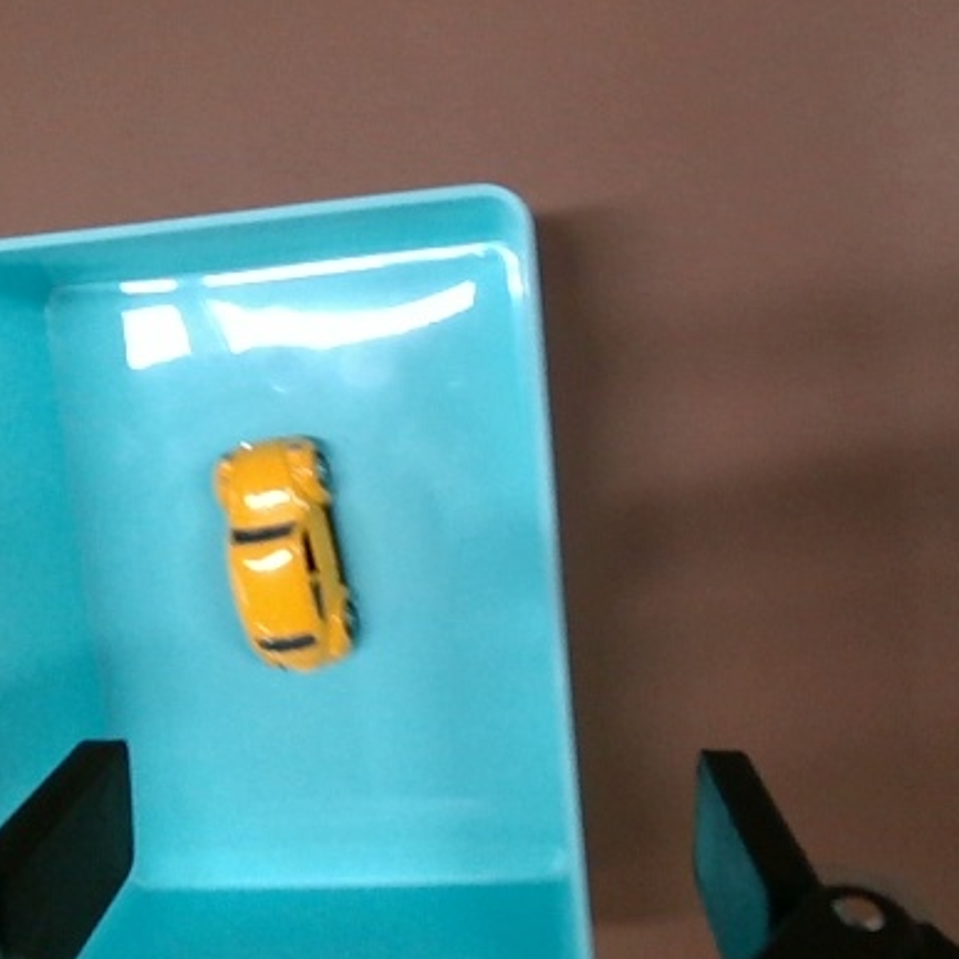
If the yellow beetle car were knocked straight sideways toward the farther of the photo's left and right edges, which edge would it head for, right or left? Right
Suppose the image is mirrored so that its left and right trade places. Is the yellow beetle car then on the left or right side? Right
